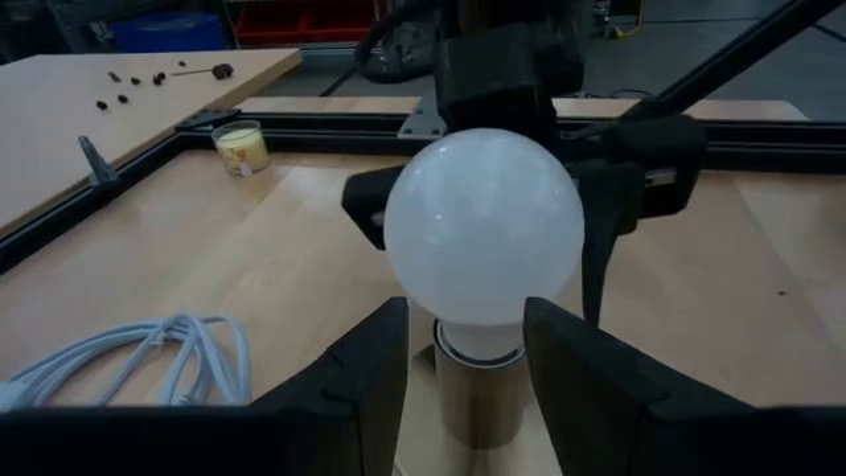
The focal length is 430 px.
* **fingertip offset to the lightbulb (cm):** 0.6 to the right / 2.1 up / 2.2 forward
